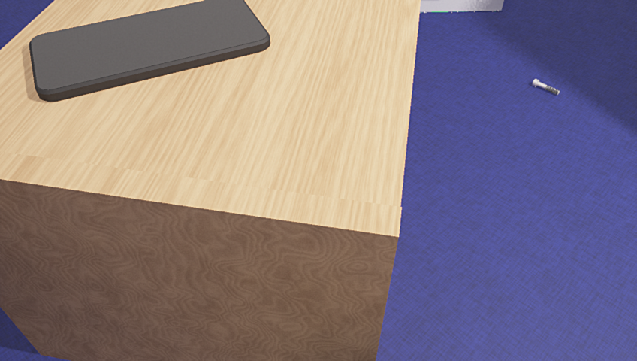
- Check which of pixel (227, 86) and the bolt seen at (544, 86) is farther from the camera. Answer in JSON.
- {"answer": "bolt seen at (544, 86)"}
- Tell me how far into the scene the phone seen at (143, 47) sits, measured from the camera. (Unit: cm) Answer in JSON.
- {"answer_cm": 32.2}
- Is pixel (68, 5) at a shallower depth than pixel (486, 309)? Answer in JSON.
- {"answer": true}
